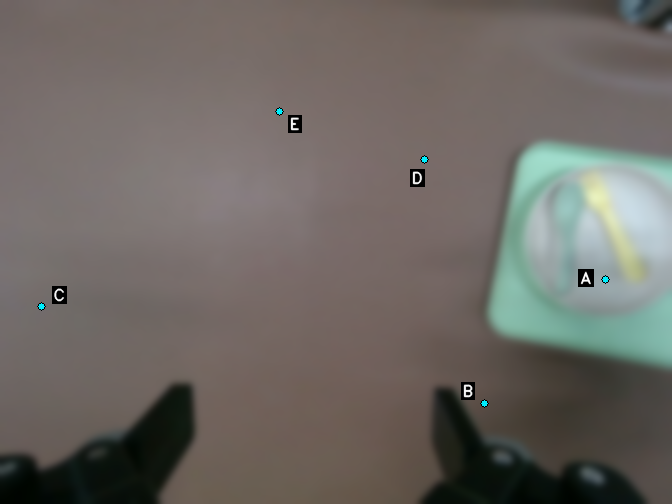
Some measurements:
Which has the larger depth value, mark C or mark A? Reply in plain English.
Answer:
Of mark C and mark A, the camera is farther from mark C.
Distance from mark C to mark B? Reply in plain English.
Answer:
The segment joining mark B and mark C has a length of 696 millimetres.
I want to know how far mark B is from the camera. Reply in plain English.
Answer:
The photo places mark B at a depth of 569 millimetres.
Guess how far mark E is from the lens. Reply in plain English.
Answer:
Mark E has a depth from the camera of 589 millimetres.
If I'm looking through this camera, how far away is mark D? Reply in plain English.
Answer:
The depth of mark D is 568 millimetres.
